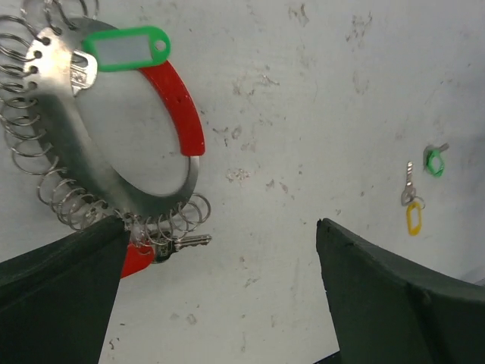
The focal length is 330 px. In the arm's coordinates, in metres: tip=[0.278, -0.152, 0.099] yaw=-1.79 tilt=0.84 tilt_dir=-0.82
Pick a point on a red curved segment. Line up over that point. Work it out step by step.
Red curved segment: pixel (162, 76)
Where the gripper would land: (154, 185)
Error right in the picture ≈ 0.007 m
Error up in the picture ≈ 0.071 m
Picture right, in the arm's axes = (cos(yaw), sin(yaw)) = (cos(-1.79), sin(-1.79)) = (-0.217, -0.976)
Picture up, in the arm's axes = (-sin(yaw), cos(yaw)) = (0.976, -0.217)
Move = error right * picture right + error up * picture up = 0.007 * (-0.217, -0.976) + 0.071 * (0.976, -0.217) = (0.068, -0.022) m
Target = tip + move = (0.278, -0.152) + (0.068, -0.022) = (0.346, -0.174) m
Length of the move = sqrt(0.068^2 + (-0.022)^2) = 0.071 m
Lined up to begin with (within 0.02 m)? 0.071 >= 0.02, so no
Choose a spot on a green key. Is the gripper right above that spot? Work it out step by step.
Green key: pixel (131, 48)
Where the gripper would land: (154, 185)
Error right in the picture ≈ -0.013 m
Error up in the picture ≈ 0.085 m
Picture right, in the arm's axes = (cos(yaw), sin(yaw)) = (cos(-1.79), sin(-1.79)) = (-0.217, -0.976)
Picture up, in the arm's axes = (-sin(yaw), cos(yaw)) = (0.976, -0.217)
Move = error right * picture right + error up * picture up = -0.013 * (-0.217, -0.976) + 0.085 * (0.976, -0.217) = (0.086, -0.006) m
Target = tip + move = (0.278, -0.152) + (0.086, -0.006) = (0.364, -0.158) m
Length of the move = sqrt(0.086^2 + (-0.006)^2) = 0.086 m
Lined up (within 0.02 m)? 0.086 >= 0.02, so no
